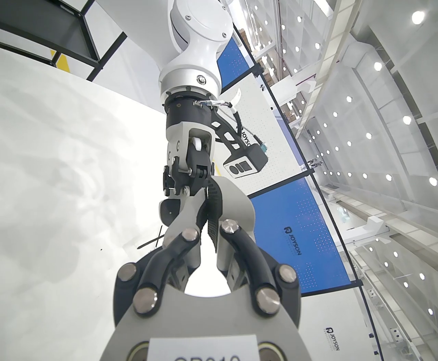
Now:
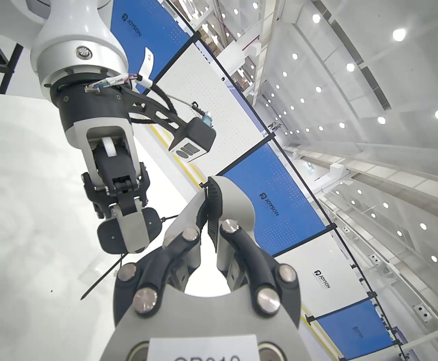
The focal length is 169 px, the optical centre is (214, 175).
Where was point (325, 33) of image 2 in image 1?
[385, 82]
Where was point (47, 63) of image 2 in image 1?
[174, 79]
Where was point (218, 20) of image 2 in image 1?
[278, 55]
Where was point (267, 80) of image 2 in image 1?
[315, 117]
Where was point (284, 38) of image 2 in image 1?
[341, 80]
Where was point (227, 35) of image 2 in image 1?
[284, 69]
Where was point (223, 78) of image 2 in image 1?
[272, 108]
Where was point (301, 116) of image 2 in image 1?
[345, 159]
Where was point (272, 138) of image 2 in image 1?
[310, 174]
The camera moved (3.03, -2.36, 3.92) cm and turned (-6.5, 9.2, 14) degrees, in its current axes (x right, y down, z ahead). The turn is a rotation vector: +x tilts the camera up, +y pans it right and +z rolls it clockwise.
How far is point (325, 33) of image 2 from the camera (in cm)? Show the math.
In image 1: (385, 82)
Lens distortion: too large to triangulate
Estimated depth ≈ 300.7 cm
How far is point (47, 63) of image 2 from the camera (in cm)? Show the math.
In image 1: (174, 79)
Lens distortion: too large to triangulate
Estimated depth ≈ 12.2 cm
